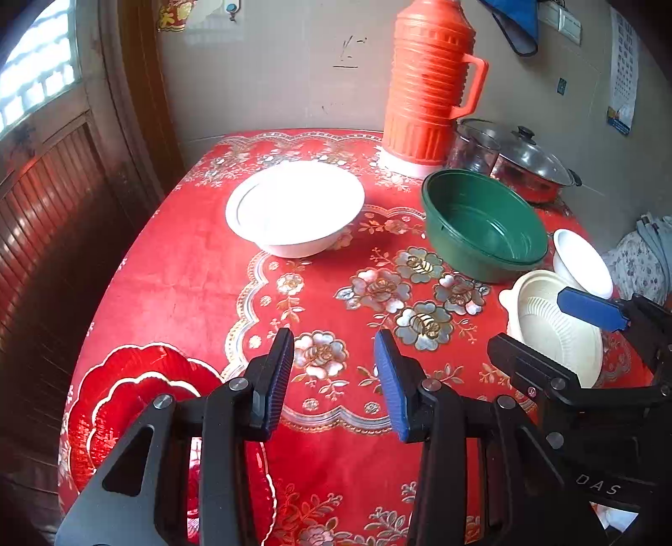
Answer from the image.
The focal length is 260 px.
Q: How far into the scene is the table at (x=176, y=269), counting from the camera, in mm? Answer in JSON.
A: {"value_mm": 274}
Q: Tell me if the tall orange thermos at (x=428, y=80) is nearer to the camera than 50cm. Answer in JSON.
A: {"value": true}
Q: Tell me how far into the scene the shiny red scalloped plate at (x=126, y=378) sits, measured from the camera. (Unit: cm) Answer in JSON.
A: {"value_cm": 15.7}
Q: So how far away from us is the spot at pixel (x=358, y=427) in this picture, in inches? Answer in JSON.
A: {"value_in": 7.0}
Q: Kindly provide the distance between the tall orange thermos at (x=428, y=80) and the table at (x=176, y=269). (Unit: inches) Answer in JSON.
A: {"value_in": 16.6}
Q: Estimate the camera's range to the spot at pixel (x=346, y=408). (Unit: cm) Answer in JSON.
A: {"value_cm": 18.8}
